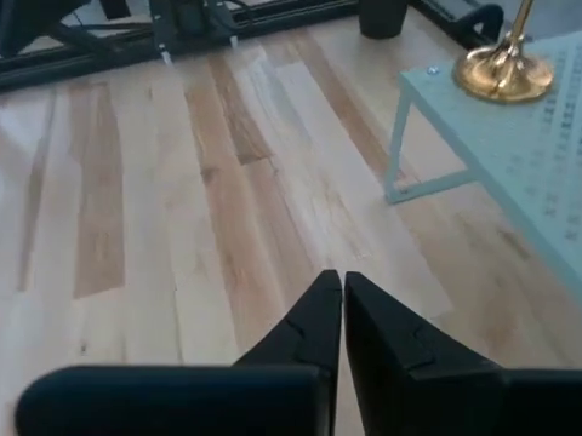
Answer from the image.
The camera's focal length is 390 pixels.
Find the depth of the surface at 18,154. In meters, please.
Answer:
In camera coordinates, the surface at 18,154 has a depth of 0.484 m.
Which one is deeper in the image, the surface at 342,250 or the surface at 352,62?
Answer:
For the surface at 352,62 versus the surface at 342,250, the deeper object is the surface at 352,62.
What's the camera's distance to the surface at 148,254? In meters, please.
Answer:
Along the camera's viewing axis, the surface at 148,254 is 0.369 m out.
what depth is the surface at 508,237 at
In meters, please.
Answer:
The distance from the camera to the surface at 508,237 comes out to 0.342 m.
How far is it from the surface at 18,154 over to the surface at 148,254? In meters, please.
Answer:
The distance of the surface at 18,154 from the surface at 148,254 is about 0.254 m.
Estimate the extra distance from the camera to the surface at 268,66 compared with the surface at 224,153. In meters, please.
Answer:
The range offset of the surface at 268,66 beyond the surface at 224,153 is 0.111 m.
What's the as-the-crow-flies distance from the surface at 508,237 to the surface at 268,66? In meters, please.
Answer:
Straight-line distance, the surface at 508,237 to the surface at 268,66: 0.392 m.
